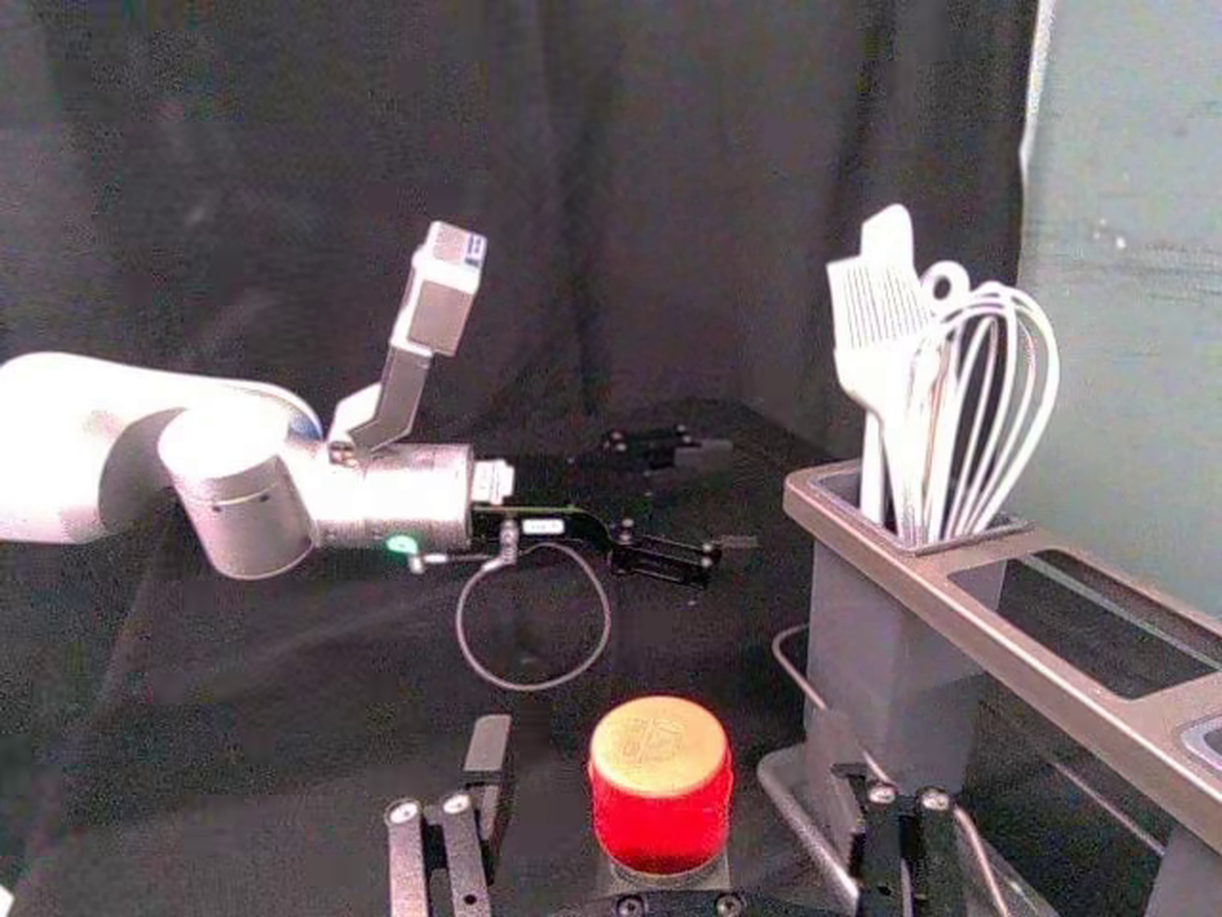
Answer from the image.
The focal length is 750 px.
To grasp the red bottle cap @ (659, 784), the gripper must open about 1.2 in.
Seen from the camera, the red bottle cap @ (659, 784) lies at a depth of 5.8 in.
